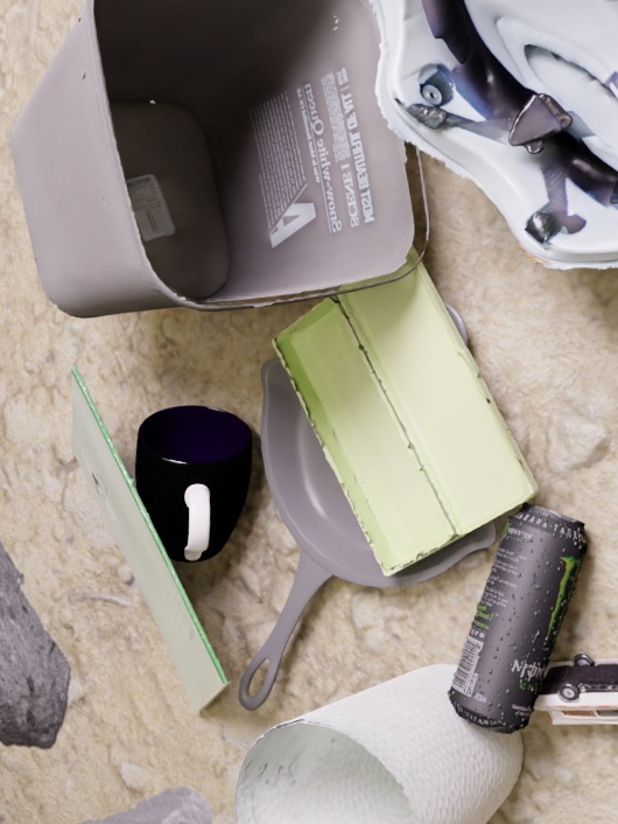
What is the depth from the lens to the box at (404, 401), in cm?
70.5
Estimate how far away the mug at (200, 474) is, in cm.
79.1
